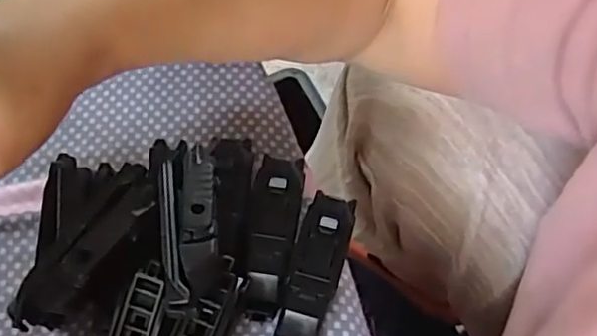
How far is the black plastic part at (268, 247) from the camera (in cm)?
27.6
